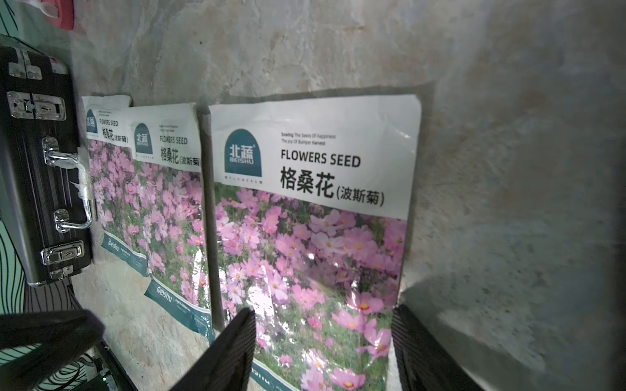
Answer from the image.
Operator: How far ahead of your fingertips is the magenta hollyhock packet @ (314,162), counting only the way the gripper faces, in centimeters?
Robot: 3.6 centimeters.
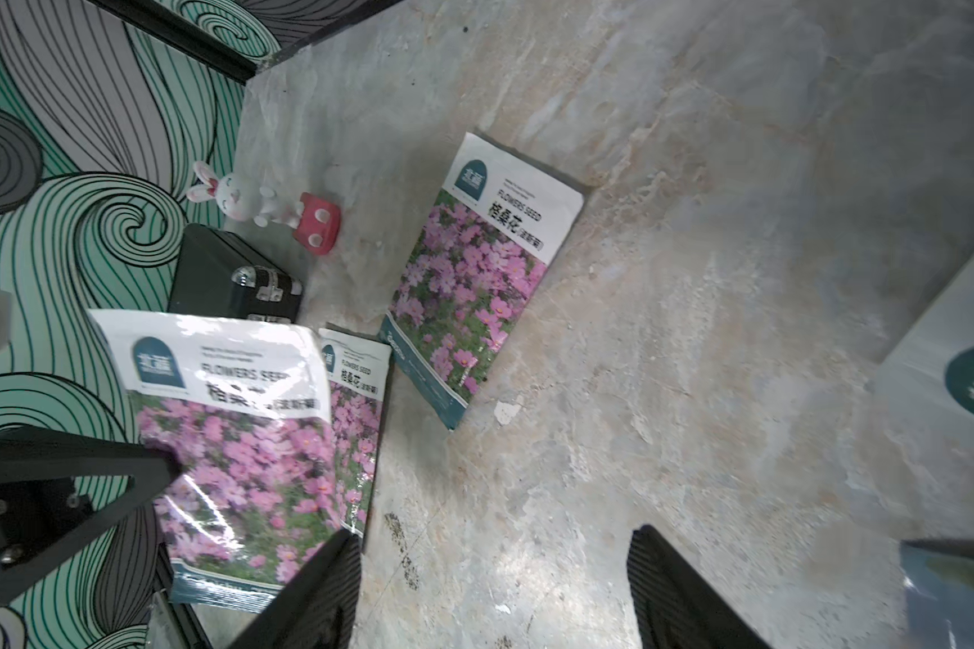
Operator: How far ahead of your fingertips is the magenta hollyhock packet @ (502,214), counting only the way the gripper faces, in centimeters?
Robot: 20.3 centimeters.
